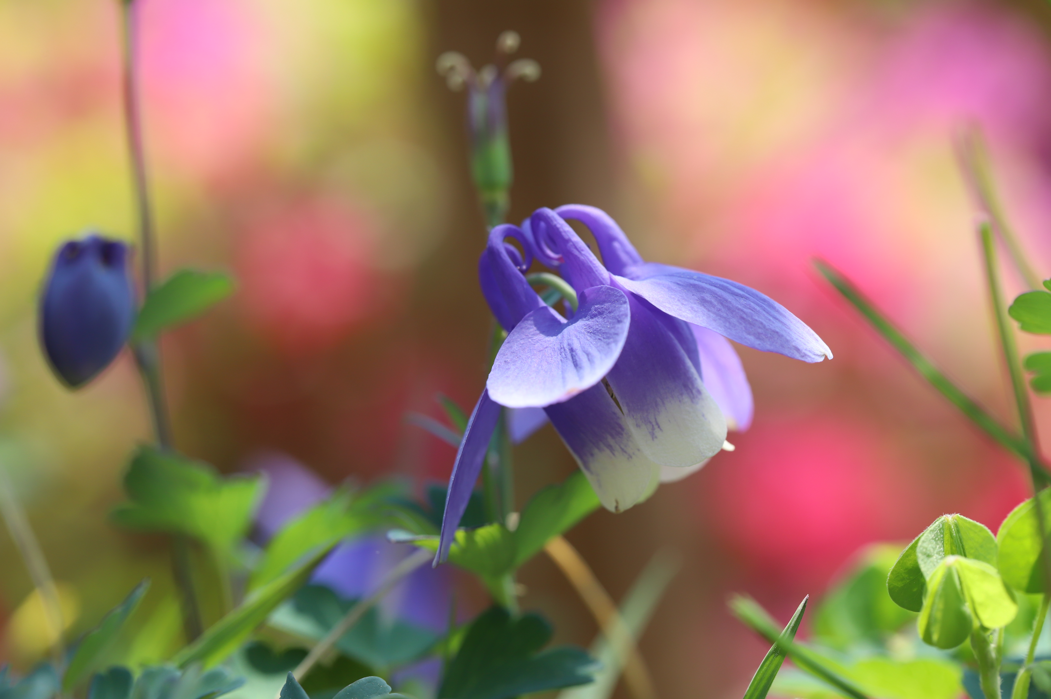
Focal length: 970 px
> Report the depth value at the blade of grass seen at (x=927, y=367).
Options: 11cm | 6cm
11cm
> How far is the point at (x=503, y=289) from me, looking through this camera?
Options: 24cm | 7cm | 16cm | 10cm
10cm
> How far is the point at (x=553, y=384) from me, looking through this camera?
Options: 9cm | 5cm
9cm
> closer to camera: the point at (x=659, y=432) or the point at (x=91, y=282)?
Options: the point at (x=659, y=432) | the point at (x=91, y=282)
the point at (x=659, y=432)
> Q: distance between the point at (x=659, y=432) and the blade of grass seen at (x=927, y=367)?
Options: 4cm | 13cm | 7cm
4cm
